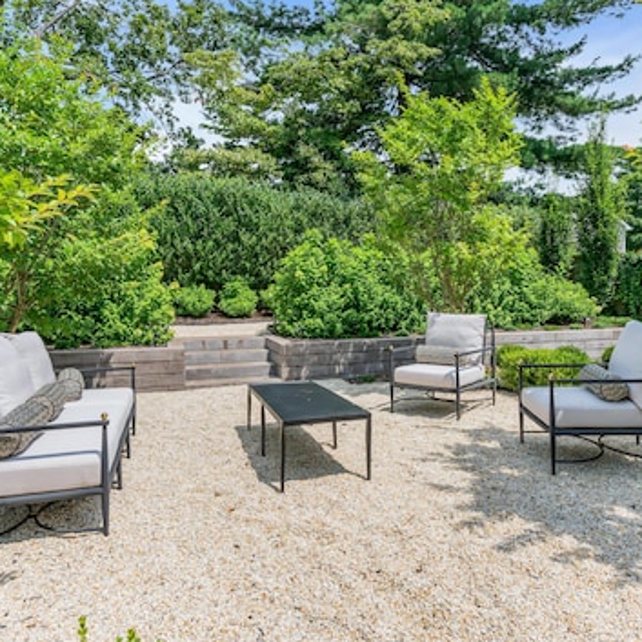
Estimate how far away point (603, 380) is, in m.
4.180
